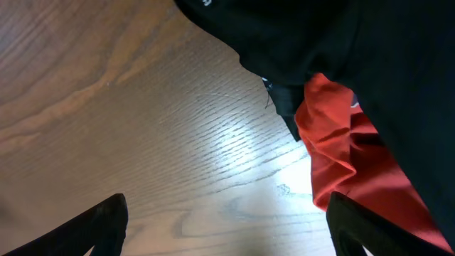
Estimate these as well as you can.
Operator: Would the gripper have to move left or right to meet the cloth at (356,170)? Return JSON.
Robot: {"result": "right"}
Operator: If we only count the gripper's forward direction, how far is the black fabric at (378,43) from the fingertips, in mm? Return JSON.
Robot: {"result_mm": 74}
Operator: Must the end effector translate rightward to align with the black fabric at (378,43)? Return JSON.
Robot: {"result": true}
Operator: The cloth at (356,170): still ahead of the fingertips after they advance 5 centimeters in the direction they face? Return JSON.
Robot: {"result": true}
